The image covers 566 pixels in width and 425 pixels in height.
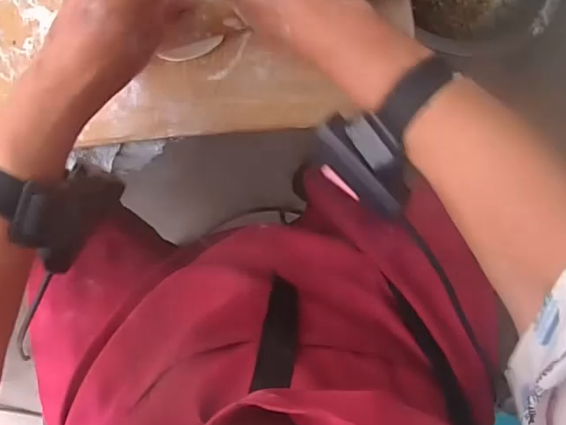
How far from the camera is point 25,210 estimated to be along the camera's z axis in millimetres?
255

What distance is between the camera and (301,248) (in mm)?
489

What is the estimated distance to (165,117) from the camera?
0.399 meters

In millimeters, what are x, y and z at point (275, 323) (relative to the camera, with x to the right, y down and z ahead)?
(-4, 77, 375)

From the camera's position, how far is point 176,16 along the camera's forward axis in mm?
363

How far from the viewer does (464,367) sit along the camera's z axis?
1.283ft

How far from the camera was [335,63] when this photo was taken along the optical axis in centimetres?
31.5

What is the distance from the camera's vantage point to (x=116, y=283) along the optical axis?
18.48 inches

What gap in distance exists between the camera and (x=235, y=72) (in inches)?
15.61

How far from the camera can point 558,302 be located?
0.230 m

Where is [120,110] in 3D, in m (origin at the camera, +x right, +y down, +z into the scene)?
(-0.120, -0.079, 0.394)
